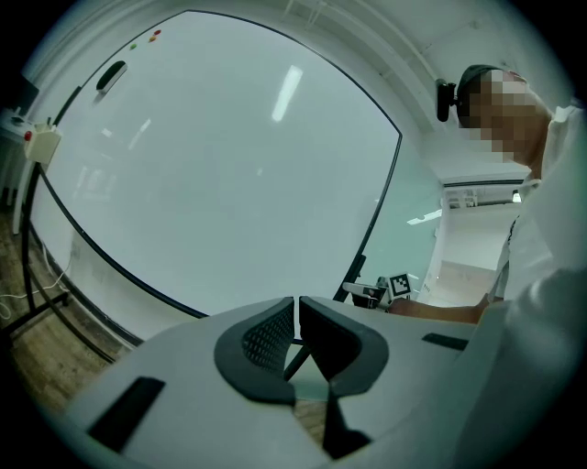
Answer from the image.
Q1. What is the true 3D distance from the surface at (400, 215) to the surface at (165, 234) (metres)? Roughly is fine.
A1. ~1.06m

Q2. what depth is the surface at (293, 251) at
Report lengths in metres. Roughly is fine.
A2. Estimated at 0.33m.

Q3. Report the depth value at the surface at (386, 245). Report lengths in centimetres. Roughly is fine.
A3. 72cm.

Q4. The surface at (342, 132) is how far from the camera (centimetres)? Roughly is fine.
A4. The depth is 34cm.

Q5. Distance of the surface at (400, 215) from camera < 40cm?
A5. no

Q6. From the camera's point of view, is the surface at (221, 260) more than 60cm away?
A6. no

